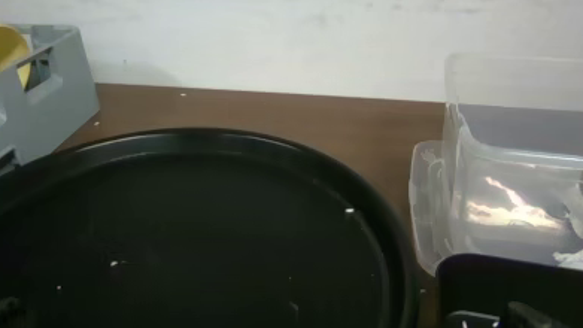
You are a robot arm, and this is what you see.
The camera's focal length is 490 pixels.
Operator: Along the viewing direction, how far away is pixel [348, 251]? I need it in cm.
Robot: roughly 36.5 cm
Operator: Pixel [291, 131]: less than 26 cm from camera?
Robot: no
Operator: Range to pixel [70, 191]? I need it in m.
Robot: roughly 0.428 m
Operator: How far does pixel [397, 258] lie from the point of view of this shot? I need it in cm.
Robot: roughly 34.6 cm
